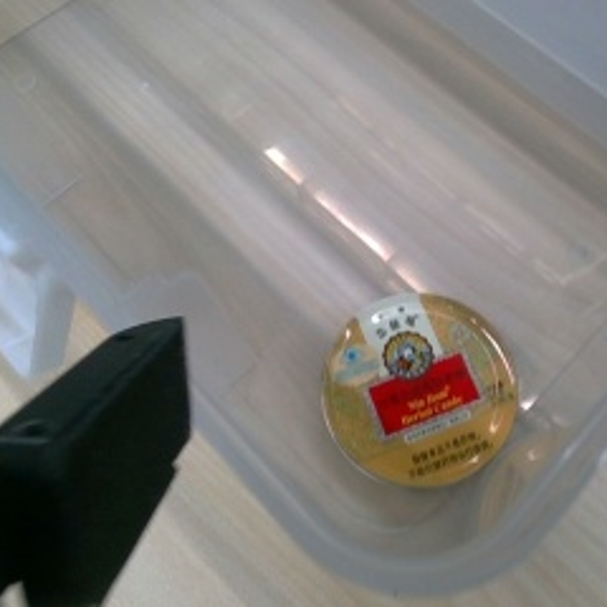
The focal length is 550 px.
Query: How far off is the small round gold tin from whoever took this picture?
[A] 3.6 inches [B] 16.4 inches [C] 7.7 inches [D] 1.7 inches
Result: C
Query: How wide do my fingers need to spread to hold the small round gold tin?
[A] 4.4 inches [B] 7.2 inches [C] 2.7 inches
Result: C
